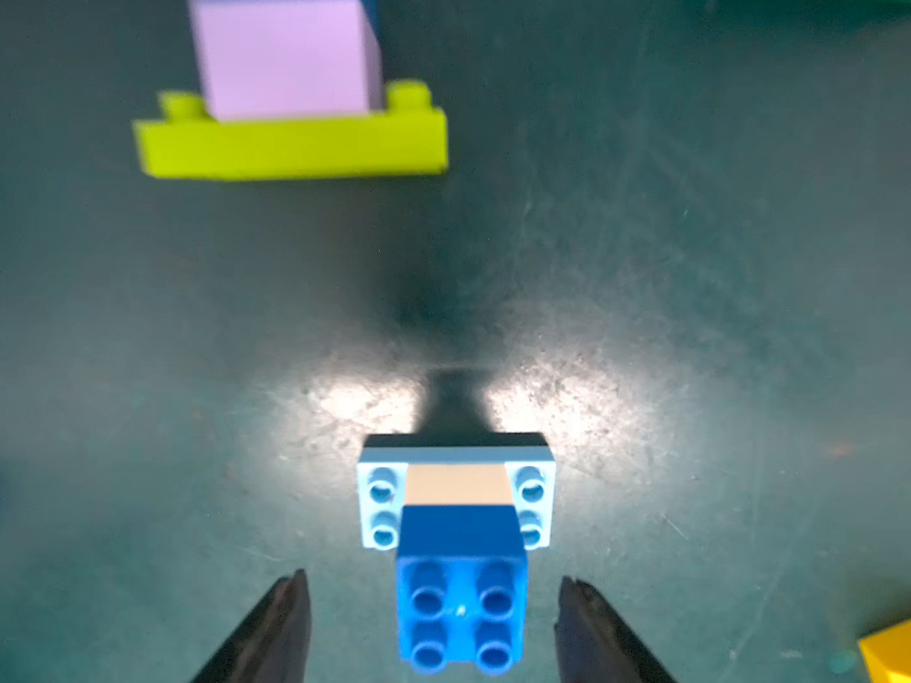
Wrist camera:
In the plane perpendicular to the gripper's axis, the tool must move to align with the blue square lego brick at (461,544) by 0.6 cm to the right and 0.6 cm up.
The approach-axis offset between the TCP and the blue square lego brick at (461,544) is 1.1 cm.
